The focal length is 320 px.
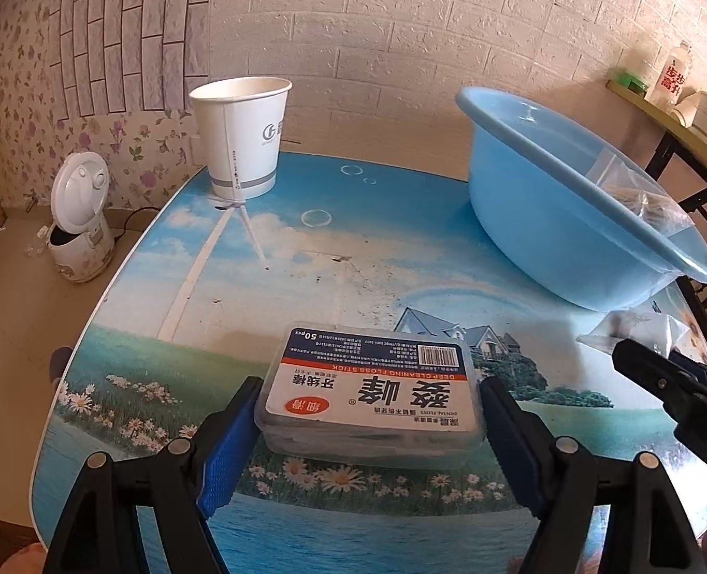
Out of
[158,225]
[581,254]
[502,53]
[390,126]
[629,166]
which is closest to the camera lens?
[581,254]

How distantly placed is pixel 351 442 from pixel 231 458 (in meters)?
0.040

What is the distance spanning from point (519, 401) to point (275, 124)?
23.1 centimetres

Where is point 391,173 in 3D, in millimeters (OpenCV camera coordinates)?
(34, -106, 282)

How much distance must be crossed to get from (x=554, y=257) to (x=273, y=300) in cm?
17.1

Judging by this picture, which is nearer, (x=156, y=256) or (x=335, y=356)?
(x=335, y=356)

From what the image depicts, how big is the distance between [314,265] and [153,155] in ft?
2.829

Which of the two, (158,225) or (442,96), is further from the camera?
(442,96)

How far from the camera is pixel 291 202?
0.231m

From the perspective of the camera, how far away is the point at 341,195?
24.4 cm

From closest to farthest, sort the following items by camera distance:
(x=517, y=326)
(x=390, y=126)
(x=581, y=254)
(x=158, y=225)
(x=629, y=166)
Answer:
(x=581, y=254)
(x=517, y=326)
(x=158, y=225)
(x=629, y=166)
(x=390, y=126)

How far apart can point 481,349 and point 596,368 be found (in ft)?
0.305

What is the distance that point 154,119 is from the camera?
2.128ft

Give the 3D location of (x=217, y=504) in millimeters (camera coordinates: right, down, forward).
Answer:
(-37, 56, 63)

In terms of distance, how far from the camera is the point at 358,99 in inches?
23.63

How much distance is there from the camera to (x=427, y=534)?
0.321ft

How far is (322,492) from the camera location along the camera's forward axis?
108 millimetres

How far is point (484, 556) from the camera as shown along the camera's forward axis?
90 millimetres

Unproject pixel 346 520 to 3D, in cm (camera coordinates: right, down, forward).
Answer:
(-0.4, 9.1, 10.1)

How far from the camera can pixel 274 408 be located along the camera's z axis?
0.317ft

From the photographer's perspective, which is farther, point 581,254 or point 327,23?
point 327,23

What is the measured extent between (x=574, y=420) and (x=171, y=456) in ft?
0.622

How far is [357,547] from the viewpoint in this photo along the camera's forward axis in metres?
0.093
